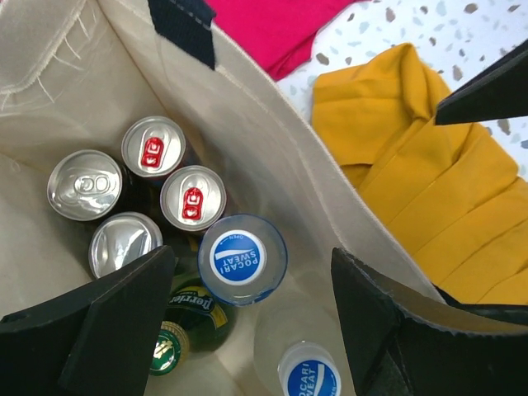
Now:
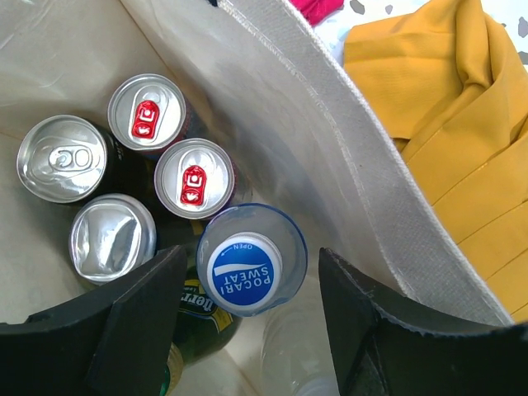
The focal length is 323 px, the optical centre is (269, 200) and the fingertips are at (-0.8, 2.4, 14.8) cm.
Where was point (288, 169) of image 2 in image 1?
[269, 188]
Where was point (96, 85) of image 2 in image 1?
[114, 126]
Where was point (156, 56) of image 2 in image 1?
[159, 104]
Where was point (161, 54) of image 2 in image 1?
[164, 102]
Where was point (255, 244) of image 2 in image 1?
[246, 235]
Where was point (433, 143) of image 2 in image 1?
[391, 166]
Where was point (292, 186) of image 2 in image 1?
[273, 203]
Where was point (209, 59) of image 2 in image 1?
[205, 104]
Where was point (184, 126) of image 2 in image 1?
[184, 157]
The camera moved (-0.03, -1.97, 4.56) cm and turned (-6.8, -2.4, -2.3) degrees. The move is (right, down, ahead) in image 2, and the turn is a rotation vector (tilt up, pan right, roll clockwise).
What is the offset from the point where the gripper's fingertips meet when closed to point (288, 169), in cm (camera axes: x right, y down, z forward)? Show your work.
In image 1: (269, 188)
Lens distortion: small
Without the rotation = (269, 188) rotated by (6.8, 2.4, 2.3) degrees = (284, 150)
Shift in y = 150 - 169 = -19 px
Pixels from centre = 150 - 200 = -50 px
Depth = (focal length · move down - pixels from centre · move ahead) / shift = (323 · (-1.97) - (-50) · 4.56) / (-19) = (-636.31 - (-228)) / (-19) = -408.31 / (-19) = 21.5 cm
Right of the camera = (x - centre x) · depth / focal length = (288 - 269) · 21.5 / 323 = 1.3 cm
Down from the camera = (y - centre y) · depth / focal length = (169 - 200) · 21.5 / 323 = -2.1 cm
Offset = (right, down, depth) - fingertips = (1.3, -2.1, 21.5) - (-0.8, 2.4, 14.8) = (2.1, -4.5, 6.7) cm
Would the fingertips close on that exact spot? no
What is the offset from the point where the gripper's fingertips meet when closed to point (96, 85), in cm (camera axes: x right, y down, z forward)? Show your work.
In image 1: (114, 126)
Lens distortion: small
Without the rotation = (114, 126) rotated by (6.8, 2.4, 2.3) degrees = (129, 80)
Shift in x = 129 - 96 = 33 px
Pixels from centre = 129 - 269 = -140 px
Depth = (focal length · move right - pixels from centre · move ahead) / shift = (323 · (-0.03) - (-140) · 4.56) / 33 = (-9.69 - (-638.4)) / 33 = 628.71 / 33 = 19.1 cm
Right of the camera ≈ -10.4 cm
Down from the camera ≈ -6.9 cm
Offset = (right, down, depth) - fingertips = (-10.4, -6.9, 19.1) - (-0.8, 2.4, 14.8) = (-9.6, -9.3, 4.3) cm
Would the fingertips close on that exact spot? no
